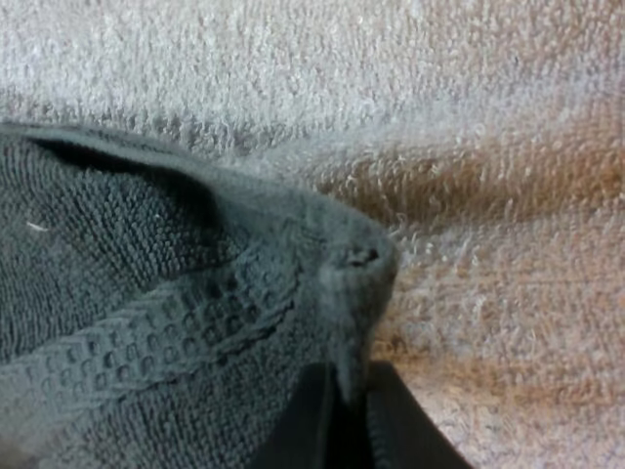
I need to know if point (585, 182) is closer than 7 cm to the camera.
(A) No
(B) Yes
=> (A) No
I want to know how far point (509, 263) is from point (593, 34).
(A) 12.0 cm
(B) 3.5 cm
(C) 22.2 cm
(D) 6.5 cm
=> (D) 6.5 cm
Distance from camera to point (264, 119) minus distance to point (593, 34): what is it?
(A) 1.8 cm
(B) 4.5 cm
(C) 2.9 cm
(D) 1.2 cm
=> (C) 2.9 cm
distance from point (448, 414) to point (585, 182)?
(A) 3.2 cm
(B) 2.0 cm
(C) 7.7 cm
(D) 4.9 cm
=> (C) 7.7 cm
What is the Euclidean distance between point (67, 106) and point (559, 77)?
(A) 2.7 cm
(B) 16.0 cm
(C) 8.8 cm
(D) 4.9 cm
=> (B) 16.0 cm
